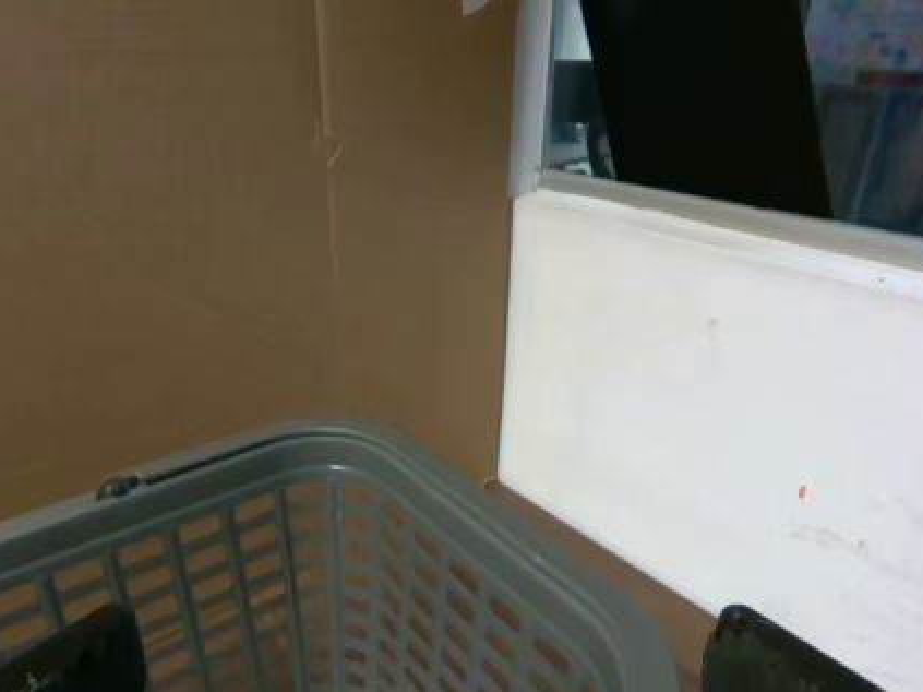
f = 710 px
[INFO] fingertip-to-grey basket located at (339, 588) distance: 16.4 inches
